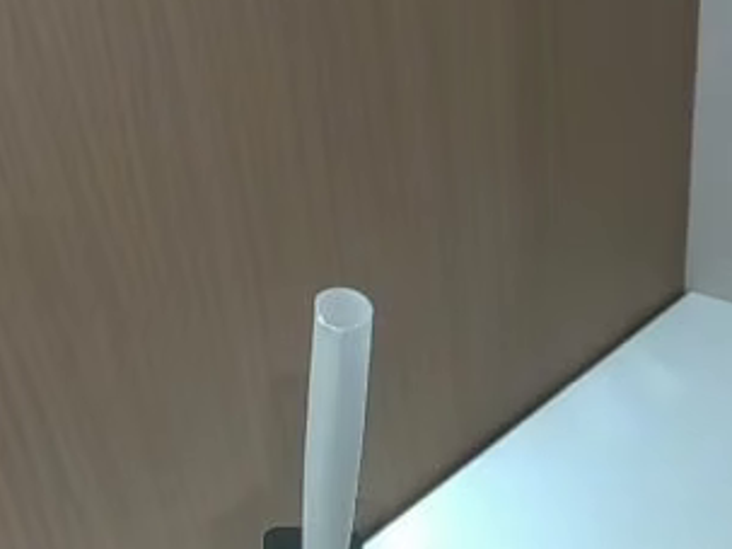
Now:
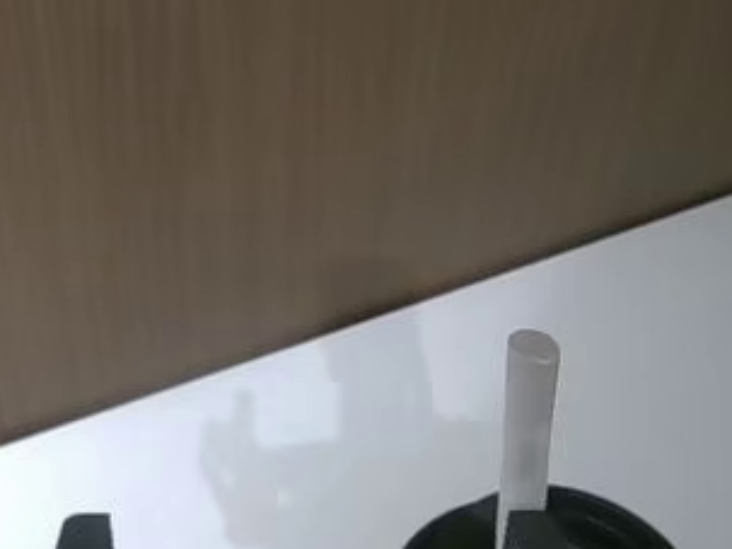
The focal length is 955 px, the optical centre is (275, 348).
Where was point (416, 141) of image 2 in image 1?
[270, 459]
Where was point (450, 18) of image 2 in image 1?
[268, 362]
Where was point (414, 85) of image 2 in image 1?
[254, 421]
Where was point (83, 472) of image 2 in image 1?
out of view
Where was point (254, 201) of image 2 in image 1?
out of view
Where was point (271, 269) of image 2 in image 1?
out of view
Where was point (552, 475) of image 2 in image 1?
out of view
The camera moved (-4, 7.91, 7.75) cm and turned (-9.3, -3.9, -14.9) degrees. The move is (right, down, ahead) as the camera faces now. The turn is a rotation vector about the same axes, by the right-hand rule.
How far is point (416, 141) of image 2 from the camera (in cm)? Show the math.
Match in image 1: (270, 459)
Lens distortion: small
Corrected for the turn = (270, 459) rotated by (9.3, 3.9, 14.9) degrees = (326, 309)
Disparity in y = 309 − 141 = 168 px
Pixels from centre = 309 − 348 = -39 px
Depth = (focal length × move down − pixels from centre × move ahead) ÷ disparity = (955 × 7.91 − (-39) × 7.75) ÷ 168 = (7554.05 − (-302.25)) ÷ 168 = 7856.3 ÷ 168 = 46.8 cm
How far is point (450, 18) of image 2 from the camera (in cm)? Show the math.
Match in image 1: (268, 362)
Lens distortion: small
Corrected for the turn = (268, 362) rotated by (9.3, 3.9, 14.9) degrees = (350, 214)
Disparity in y = 214 − 18 = 196 px
Pixels from centre = 214 − 348 = -134 px
Depth = (focal length × move down − pixels from centre × move ahead) ÷ disparity = (955 × 7.91 − (-134) × 7.75) ÷ 196 = (7554.05 − (-1038.5)) ÷ 196 = 8592.55 ÷ 196 = 43.8 cm
